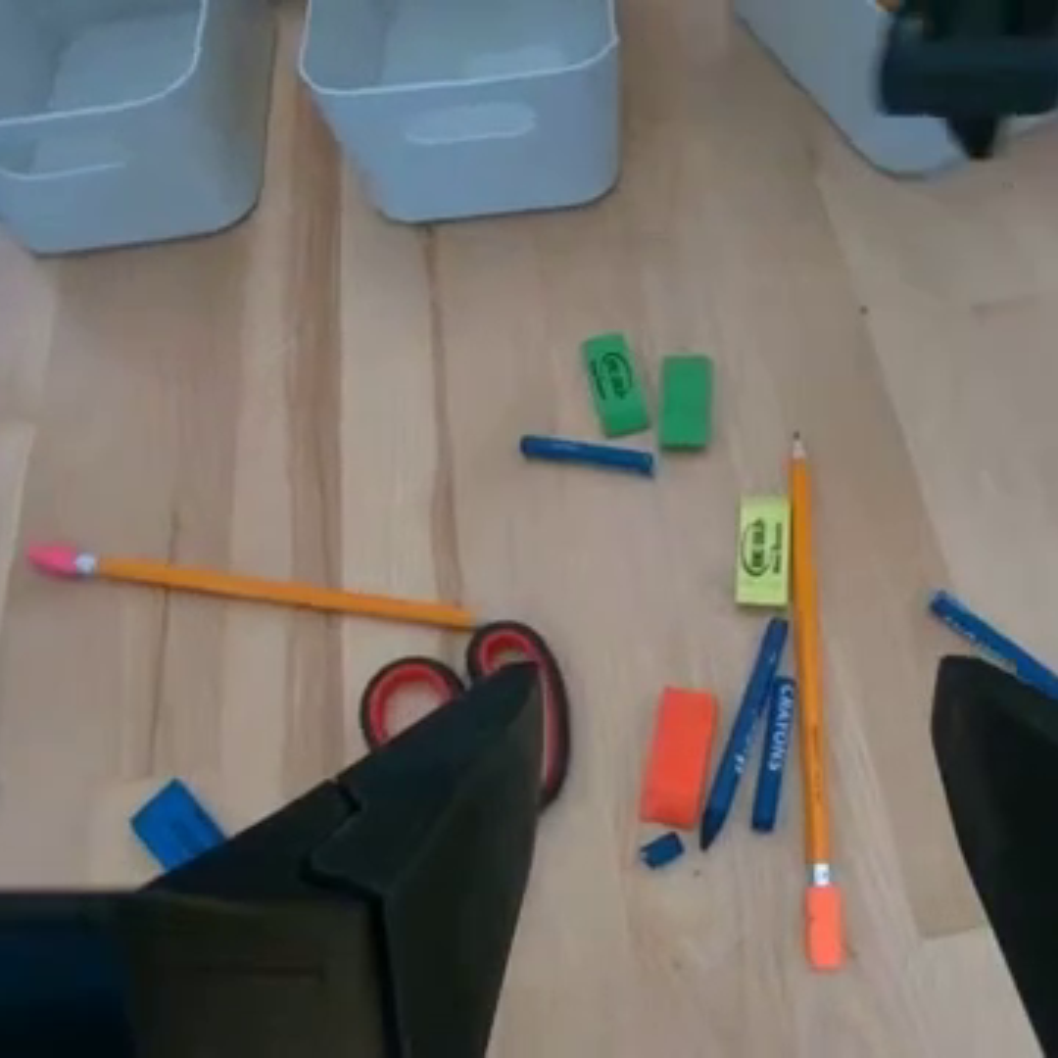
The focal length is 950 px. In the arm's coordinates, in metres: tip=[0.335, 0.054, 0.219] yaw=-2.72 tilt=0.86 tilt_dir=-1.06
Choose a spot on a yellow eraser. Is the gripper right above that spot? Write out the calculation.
Yellow eraser: pixel (762, 586)
Spot straight below the gripper: (744, 922)
Error right in the picture ≈ 0.012 m
Error up in the picture ≈ 0.119 m
Picture right, in the arm's axes = (cos(yaw), sin(yaw)) = (cos(-2.72), sin(-2.72)) = (-0.912, -0.409)
Picture up, in the arm's axes = (-sin(yaw), cos(yaw)) = (0.409, -0.912)
Move = error right · picture right + error up · picture up = 0.012 · (-0.912, -0.409) + 0.119 · (0.409, -0.912) = (0.038, -0.113) m
Goal = tip + move = (0.335, 0.054) + (0.038, -0.113) = (0.373, -0.059) m
Length of the move = √(0.038² + (-0.113)²) = 0.119 m
Lined up (within 0.02 m)? 0.119 ≥ 0.02, so no
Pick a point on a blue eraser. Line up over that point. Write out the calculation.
Blue eraser: pixel (174, 824)
Spot straight below the gripper: (744, 922)
Error right in the picture ≈ -0.198 m
Error up in the picture ≈ 0.031 m
Picture right, in the arm's axes = (cos(yaw), sin(yaw)) = (cos(-2.72), sin(-2.72)) = (-0.912, -0.409)
Picture up, in the arm's axes = (-sin(yaw), cos(yaw)) = (0.409, -0.912)
Move = error right · picture right + error up · picture up = -0.198 · (-0.912, -0.409) + 0.031 · (0.409, -0.912) = (0.193, 0.053) m
Goal = tip + move = (0.335, 0.054) + (0.193, 0.053) = (0.528, 0.107) m
Length of the move = √(0.193² + 0.053²) = 0.200 m
Lined up to begin with (within 0.02 m)? 0.200 ≥ 0.02, so no
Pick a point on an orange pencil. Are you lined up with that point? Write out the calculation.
Orange pencil: pixel (63, 559)
Spot straight below the gripper: (744, 922)
Error right in the picture ≈ -0.268 m
Error up in the picture ≈ 0.135 m
Picture right, in the arm's axes = (cos(yaw), sin(yaw)) = (cos(-2.72), sin(-2.72)) = (-0.912, -0.409)
Picture up, in the arm's axes = (-sin(yaw), cos(yaw)) = (0.409, -0.912)
Move = error right · picture right + error up · picture up = -0.268 · (-0.912, -0.409) + 0.135 · (0.409, -0.912) = (0.300, -0.014) m
Goal = tip + move = (0.335, 0.054) + (0.300, -0.014) = (0.635, 0.040) m
Length of the move = √(0.300² + (-0.014)²) = 0.300 m
Lined up (within 0.02 m)? 0.300 ≥ 0.02, so no
